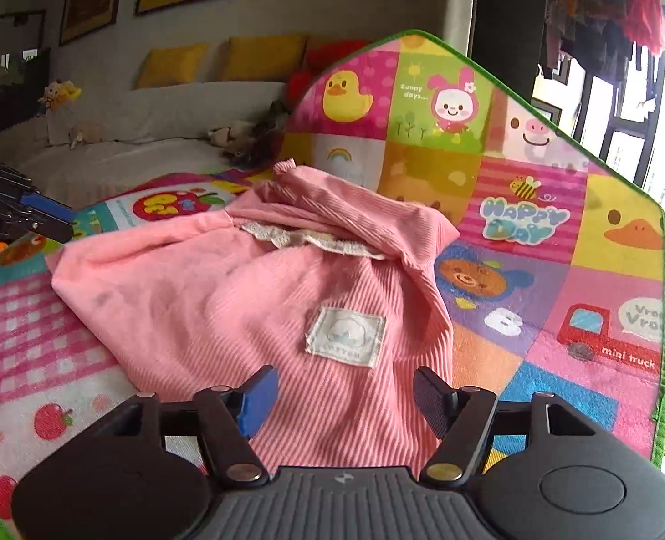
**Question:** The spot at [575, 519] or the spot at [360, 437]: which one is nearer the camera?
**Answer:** The spot at [575, 519].

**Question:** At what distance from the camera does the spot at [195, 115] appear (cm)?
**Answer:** 137.1 cm.

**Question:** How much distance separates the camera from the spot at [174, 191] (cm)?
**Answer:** 52.4 cm.

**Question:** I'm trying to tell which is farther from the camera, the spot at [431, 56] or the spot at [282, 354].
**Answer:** The spot at [431, 56].

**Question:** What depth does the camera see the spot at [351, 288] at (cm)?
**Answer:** 27.9 cm.

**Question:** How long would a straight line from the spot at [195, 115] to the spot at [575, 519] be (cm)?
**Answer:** 168.0 cm.

